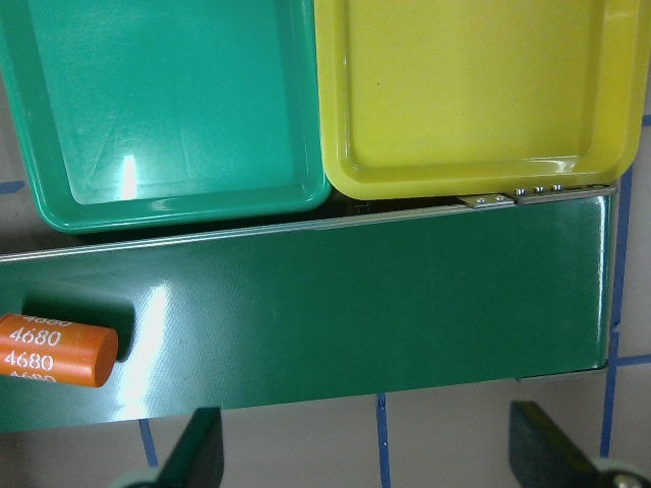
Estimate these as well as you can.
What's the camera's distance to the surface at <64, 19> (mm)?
~379 mm.
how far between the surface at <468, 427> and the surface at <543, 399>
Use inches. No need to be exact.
~3 in.
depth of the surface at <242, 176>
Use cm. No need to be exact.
~42 cm.
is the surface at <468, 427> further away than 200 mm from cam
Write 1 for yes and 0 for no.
1
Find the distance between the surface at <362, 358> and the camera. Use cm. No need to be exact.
~39 cm.
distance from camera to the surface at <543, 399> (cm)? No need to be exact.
~49 cm.
